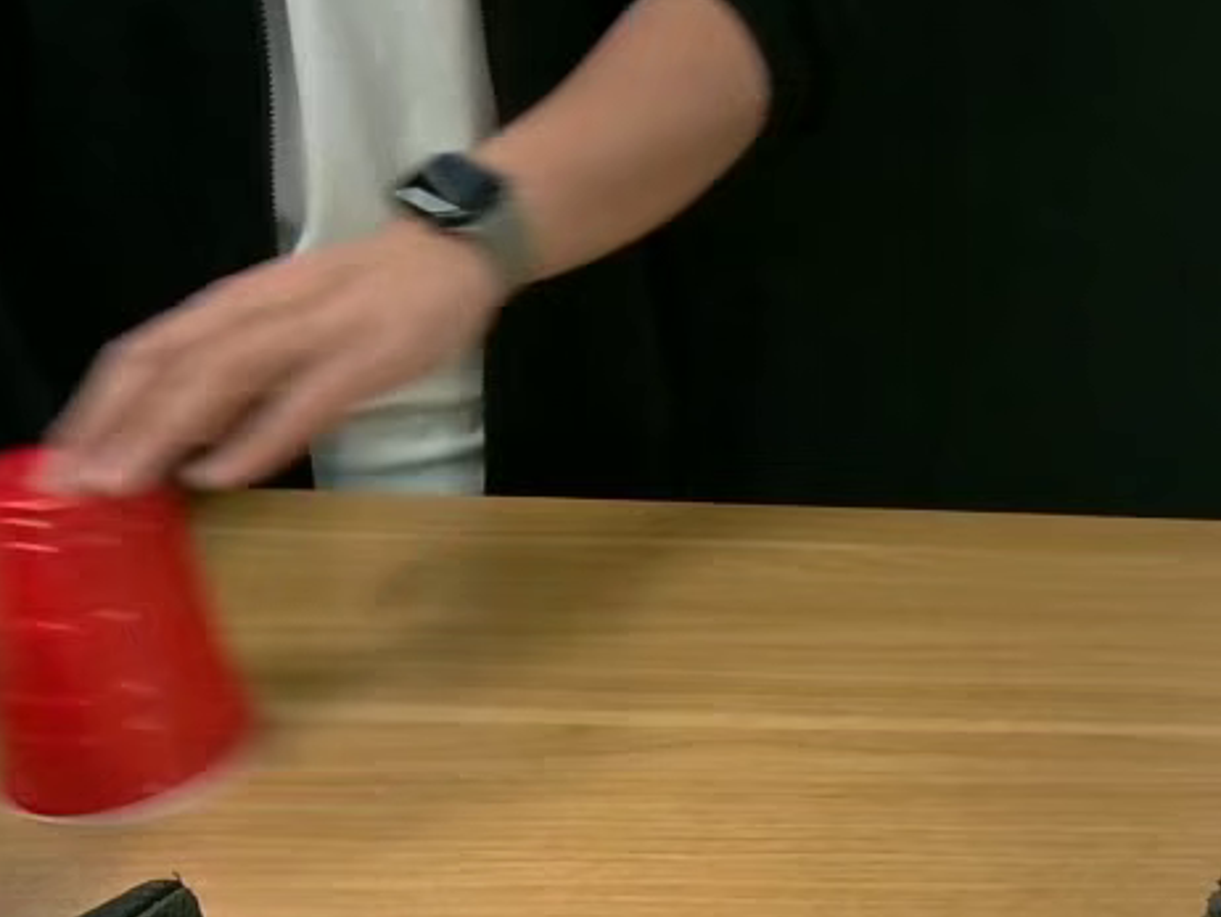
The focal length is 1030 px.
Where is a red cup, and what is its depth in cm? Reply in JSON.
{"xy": [117, 693], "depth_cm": 35.8}
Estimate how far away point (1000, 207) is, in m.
0.79
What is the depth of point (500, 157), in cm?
44.6
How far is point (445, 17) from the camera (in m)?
0.56
